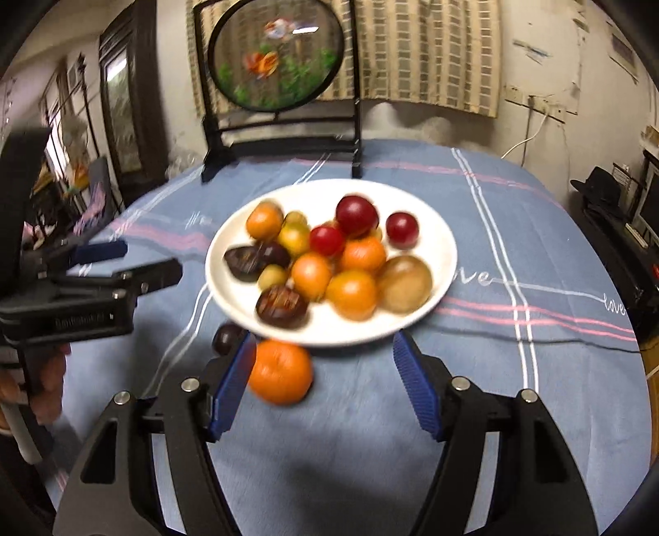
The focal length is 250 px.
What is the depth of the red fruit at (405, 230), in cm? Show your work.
Actual span ≈ 3.5 cm
Endpoints: (386, 230), (419, 230)
Span in the image = 419 − 386 = 33 px
Distance from the camera = focal length × actual span ÷ span in the image = 250 × 3.5 ÷ 33 = 26.5 cm
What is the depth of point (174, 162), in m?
1.277
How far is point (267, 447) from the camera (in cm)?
13.6
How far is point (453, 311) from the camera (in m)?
0.205
